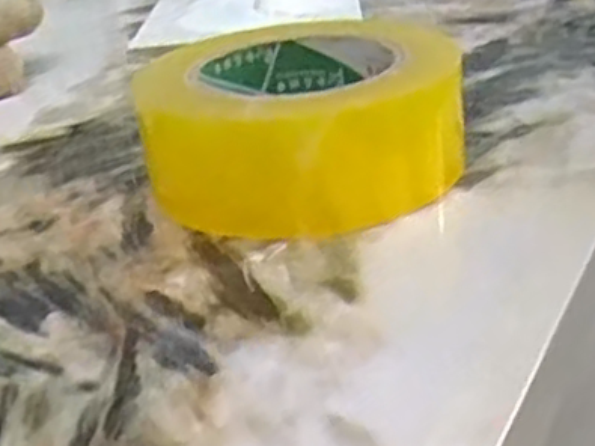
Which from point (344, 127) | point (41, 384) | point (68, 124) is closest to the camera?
point (41, 384)

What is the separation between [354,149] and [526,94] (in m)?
0.144

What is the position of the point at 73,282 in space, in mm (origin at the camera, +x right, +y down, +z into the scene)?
(-70, 19, 299)

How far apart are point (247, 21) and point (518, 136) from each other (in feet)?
0.777

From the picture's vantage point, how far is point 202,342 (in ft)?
0.846

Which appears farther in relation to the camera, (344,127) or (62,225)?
(62,225)

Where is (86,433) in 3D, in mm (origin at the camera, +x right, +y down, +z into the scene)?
(-50, 50, 228)

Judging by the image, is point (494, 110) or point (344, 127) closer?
point (344, 127)

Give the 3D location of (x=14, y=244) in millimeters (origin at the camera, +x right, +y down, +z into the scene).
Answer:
(-97, 7, 328)

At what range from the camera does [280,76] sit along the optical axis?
0.385 meters

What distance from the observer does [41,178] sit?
15.03 inches

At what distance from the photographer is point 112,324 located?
272mm

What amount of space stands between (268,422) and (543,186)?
0.150 metres

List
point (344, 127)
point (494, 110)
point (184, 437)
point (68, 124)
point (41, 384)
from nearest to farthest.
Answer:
point (184, 437)
point (41, 384)
point (344, 127)
point (494, 110)
point (68, 124)

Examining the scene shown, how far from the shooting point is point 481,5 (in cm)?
57.0

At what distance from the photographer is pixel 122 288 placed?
0.957 ft

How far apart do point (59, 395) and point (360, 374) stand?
0.077 m

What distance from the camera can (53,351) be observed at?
26.2 centimetres

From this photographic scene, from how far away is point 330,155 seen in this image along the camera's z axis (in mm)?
294

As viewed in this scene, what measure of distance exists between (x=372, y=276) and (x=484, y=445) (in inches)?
3.24

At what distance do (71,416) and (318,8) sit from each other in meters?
0.382

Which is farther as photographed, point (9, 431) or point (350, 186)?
point (350, 186)

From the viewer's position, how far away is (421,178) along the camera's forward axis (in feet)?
1.022
